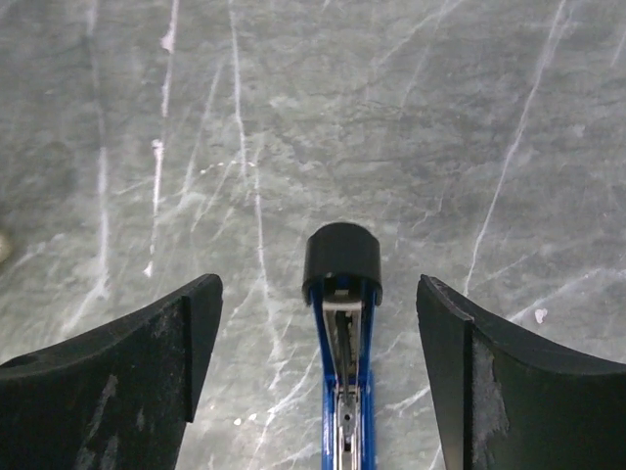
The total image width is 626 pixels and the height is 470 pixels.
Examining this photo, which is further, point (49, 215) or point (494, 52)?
point (49, 215)

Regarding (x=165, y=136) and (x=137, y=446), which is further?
(x=165, y=136)

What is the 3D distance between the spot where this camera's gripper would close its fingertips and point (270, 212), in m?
0.14

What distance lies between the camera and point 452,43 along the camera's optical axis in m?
0.27

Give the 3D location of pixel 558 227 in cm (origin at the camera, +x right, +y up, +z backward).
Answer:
(15.8, 0.5, -26.4)

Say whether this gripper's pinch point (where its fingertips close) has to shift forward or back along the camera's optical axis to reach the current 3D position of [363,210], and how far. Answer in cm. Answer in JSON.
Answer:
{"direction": "forward", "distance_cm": 12.8}

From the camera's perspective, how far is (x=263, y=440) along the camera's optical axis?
28.1 centimetres

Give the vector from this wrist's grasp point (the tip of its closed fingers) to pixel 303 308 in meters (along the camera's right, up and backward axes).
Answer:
(-0.008, -0.031, -0.131)

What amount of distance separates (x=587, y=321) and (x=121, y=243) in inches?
12.24

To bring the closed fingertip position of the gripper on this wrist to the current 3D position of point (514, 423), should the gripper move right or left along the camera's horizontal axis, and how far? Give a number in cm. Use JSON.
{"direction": "right", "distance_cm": 3.0}

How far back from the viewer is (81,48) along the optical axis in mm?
302

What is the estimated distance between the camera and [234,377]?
28.4 cm

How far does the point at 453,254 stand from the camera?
27.1cm

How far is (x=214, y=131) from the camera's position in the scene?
29.0cm

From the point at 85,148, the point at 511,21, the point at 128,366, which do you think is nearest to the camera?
the point at 128,366

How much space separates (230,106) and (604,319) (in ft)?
0.92

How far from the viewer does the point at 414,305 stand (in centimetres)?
27.3

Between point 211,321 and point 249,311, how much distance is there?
146 millimetres

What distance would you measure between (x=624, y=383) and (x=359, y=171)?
0.24 meters

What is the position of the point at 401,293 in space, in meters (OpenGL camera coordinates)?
(0.058, -0.038, -0.274)

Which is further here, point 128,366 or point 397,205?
point 397,205

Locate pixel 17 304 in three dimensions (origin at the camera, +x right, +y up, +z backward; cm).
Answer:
(-20.5, -4.8, -30.2)

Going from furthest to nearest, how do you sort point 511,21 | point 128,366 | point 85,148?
point 85,148, point 511,21, point 128,366

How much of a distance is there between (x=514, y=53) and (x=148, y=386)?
28.7 cm

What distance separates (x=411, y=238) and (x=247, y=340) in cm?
12.7

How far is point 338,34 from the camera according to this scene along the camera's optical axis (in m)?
0.28

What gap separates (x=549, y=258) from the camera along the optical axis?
0.866 ft
